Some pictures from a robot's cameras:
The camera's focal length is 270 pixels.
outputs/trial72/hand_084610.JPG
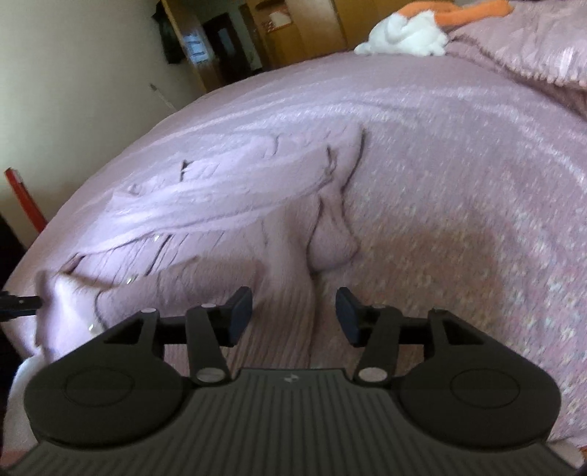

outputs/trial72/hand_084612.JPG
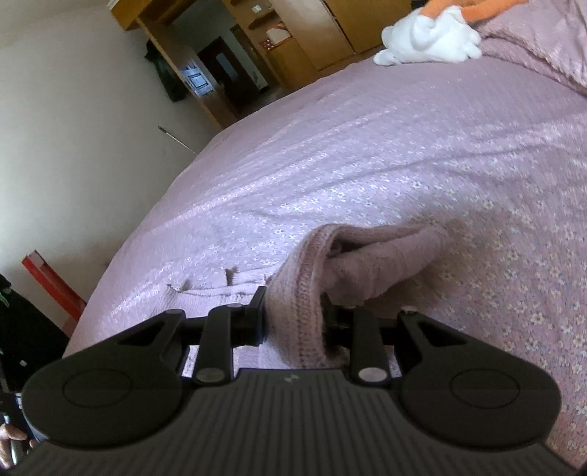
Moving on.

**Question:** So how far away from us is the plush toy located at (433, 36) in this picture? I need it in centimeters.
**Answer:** Around 57.1 cm

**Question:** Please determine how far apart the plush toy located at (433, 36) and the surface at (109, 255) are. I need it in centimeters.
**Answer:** Around 216.4 cm

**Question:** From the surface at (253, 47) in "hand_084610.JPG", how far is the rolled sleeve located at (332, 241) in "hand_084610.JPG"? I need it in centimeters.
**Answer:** Around 385.5 cm

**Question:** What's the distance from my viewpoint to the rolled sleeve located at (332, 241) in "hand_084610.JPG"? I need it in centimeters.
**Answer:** Around 20.9 cm

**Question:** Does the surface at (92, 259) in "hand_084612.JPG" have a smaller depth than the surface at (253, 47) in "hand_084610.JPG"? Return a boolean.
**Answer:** True

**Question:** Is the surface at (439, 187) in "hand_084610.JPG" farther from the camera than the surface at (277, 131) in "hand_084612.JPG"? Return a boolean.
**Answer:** False

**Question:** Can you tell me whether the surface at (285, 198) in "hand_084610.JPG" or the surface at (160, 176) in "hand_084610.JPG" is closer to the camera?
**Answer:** The surface at (285, 198) in "hand_084610.JPG"

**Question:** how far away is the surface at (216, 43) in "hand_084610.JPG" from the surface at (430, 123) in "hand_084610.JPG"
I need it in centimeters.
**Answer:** Around 389.7 cm

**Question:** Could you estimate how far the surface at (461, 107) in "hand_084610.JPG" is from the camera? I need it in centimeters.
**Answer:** Around 32.8 cm

